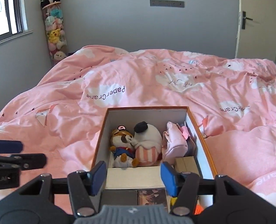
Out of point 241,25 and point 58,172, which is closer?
point 58,172

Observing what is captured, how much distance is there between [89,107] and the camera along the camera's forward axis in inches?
23.57

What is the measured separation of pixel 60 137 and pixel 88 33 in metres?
1.959

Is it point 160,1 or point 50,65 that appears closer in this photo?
point 160,1

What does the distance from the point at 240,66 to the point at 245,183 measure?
0.966 metres

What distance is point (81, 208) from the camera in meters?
0.054

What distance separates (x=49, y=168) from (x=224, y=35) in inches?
90.04

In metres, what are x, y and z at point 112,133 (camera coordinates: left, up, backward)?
(0.068, -0.056, -0.420)

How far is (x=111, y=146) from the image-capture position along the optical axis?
16.23 inches

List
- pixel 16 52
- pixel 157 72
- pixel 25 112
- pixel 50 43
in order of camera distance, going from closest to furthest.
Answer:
1. pixel 25 112
2. pixel 157 72
3. pixel 16 52
4. pixel 50 43

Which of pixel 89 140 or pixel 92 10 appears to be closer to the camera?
pixel 89 140

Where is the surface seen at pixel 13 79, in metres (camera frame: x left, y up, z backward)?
(1.338, 0.387, -1.356)

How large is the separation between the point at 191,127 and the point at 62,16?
7.520 feet

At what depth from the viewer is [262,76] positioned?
33.00 inches

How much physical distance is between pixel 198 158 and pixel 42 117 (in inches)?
19.70

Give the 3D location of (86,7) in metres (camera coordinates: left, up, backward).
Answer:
(0.662, 1.421, -1.773)

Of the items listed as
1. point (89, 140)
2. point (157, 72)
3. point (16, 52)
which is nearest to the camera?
point (89, 140)

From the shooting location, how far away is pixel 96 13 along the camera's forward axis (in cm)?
182.8

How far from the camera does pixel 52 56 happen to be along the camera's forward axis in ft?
6.470

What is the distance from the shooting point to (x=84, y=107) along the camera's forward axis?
0.606 meters

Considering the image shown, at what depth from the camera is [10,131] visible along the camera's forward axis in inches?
15.02

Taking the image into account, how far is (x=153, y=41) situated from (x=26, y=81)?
1652mm

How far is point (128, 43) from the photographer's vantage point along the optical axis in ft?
6.643
